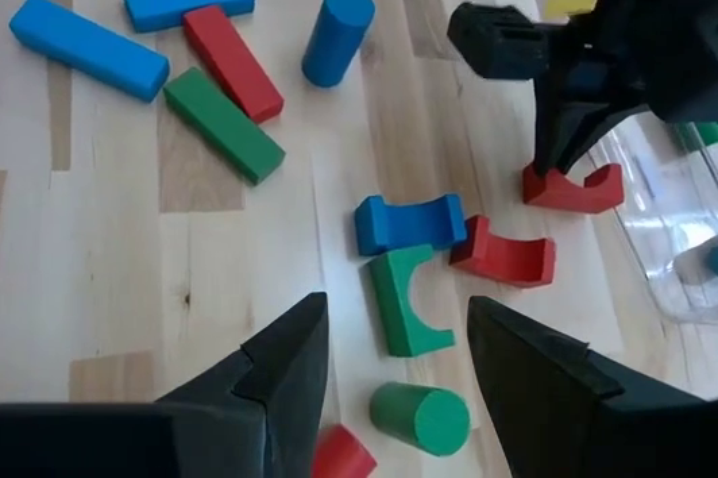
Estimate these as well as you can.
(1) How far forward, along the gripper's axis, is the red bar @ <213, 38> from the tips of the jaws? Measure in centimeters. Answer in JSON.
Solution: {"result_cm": 19.0}
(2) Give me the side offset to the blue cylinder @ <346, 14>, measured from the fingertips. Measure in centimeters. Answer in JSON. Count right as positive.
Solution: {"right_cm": -2.1}
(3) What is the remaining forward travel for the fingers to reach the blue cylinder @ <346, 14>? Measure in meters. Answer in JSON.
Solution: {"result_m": 0.173}
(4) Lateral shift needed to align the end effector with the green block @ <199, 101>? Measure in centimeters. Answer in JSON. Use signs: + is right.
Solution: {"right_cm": -10.6}
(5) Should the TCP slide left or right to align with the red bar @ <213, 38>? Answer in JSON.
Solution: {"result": "left"}
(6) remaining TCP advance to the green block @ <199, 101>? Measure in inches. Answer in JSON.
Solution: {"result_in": 6.5}
